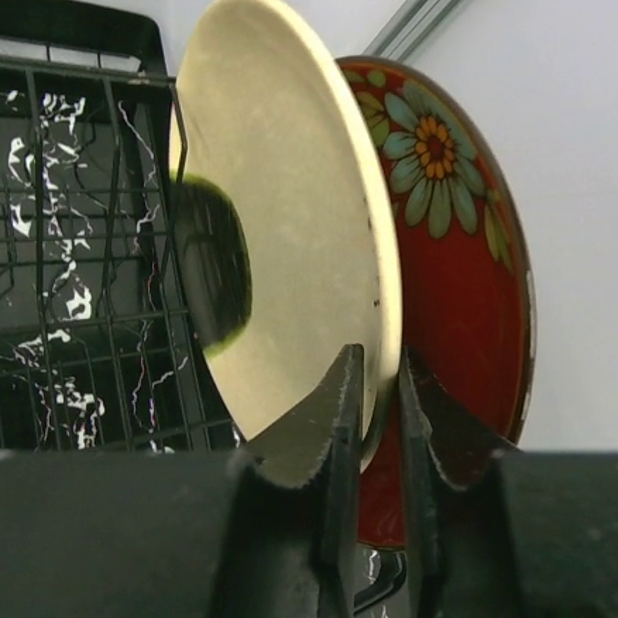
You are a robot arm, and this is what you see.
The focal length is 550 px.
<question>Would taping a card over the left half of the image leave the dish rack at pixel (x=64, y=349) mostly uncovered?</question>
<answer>no</answer>
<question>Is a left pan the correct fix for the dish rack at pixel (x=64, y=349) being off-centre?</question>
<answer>yes</answer>
